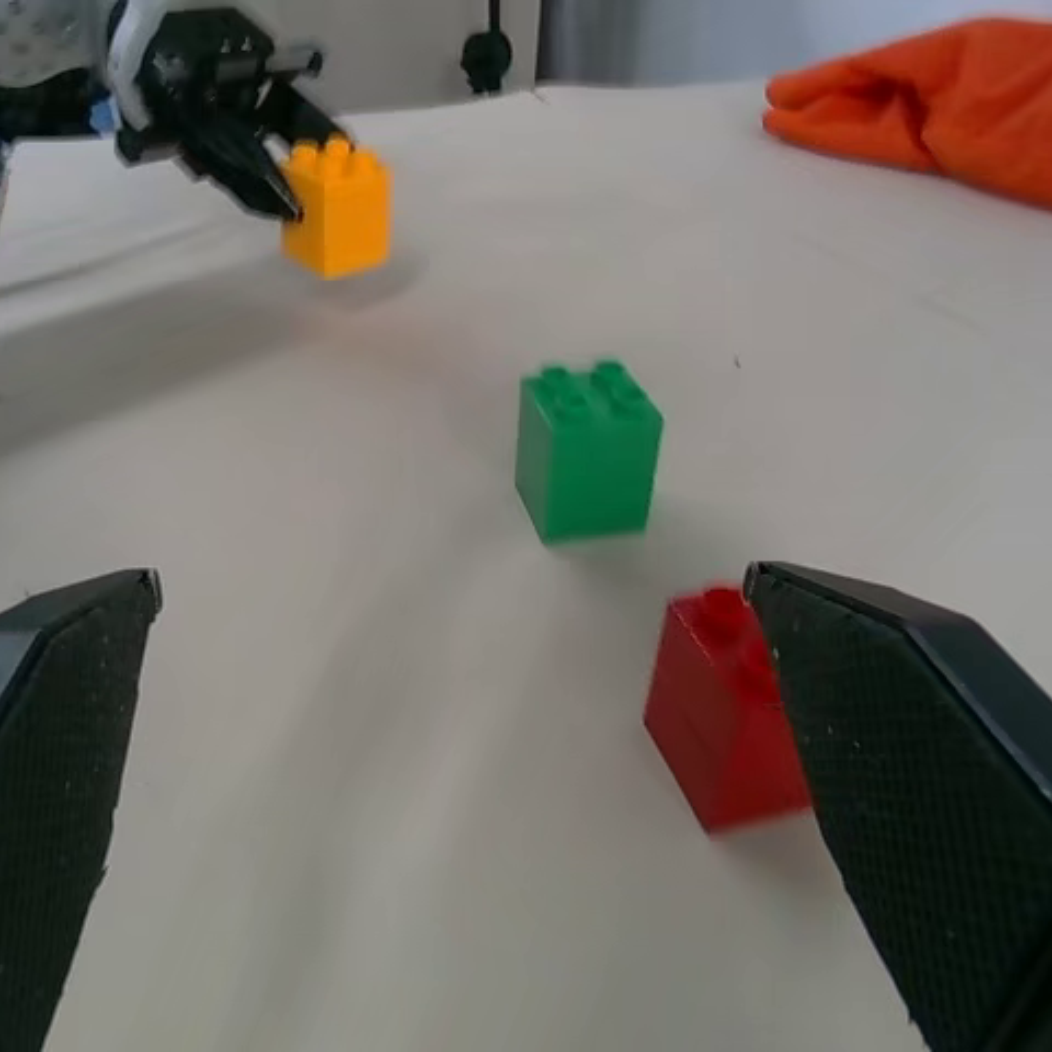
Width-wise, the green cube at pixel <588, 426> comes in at 4.0 cm.
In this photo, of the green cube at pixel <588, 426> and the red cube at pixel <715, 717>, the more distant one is the green cube.
